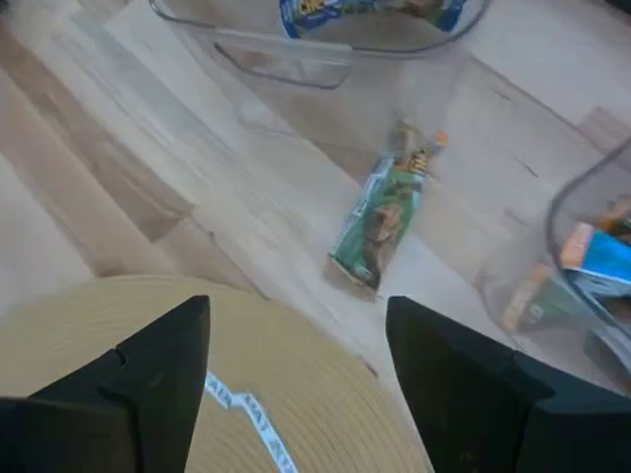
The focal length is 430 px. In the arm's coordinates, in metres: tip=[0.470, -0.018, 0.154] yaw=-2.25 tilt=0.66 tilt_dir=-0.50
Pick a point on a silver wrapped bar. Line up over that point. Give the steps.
Silver wrapped bar: pixel (251, 418)
Going straight down, the gripper lands at: (313, 343)
Offset right in the image ≈ -0.038 m
Offset up in the image ≈ -0.044 m
Image right, in the arm's axes = (cos(yaw), sin(yaw)) = (cos(-2.25), sin(-2.25)) = (-0.628, -0.778)
Image up, in the arm's axes = (-sin(yaw), cos(yaw)) = (0.778, -0.628)
Move = offset right × image right + offset up × image up = -0.038 × (-0.628, -0.778) + (-0.044) × (0.778, -0.628) = (-0.010, 0.057) m
New position = tip + move = (0.470, -0.018) + (-0.010, 0.057) = (0.460, 0.039) m
Distance to move = √((-0.010)² + 0.057²) = 0.058 m
Lined up to begin with (within 0.02 m)? 0.058 ≥ 0.02, so no
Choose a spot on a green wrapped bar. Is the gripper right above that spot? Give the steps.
Green wrapped bar: pixel (379, 221)
Going straight down, the gripper lands at: (313, 343)
Offset right in the image ≈ 0.044 m
Offset up in the image ≈ 0.075 m
Image right, in the arm's axes = (cos(yaw), sin(yaw)) = (cos(-2.25), sin(-2.25)) = (-0.628, -0.778)
Image up, in the arm's axes = (-sin(yaw), cos(yaw)) = (0.778, -0.628)
Move = offset right × image right + offset up × image up = 0.044 × (-0.628, -0.778) + 0.075 × (0.778, -0.628) = (0.031, -0.081) m
New position = tip + move = (0.470, -0.018) + (0.031, -0.081) = (0.501, -0.099) m
Distance to move = √(0.031² + (-0.081)²) = 0.087 m
Lined up (within 0.02 m)? 0.087 ≥ 0.02, so no
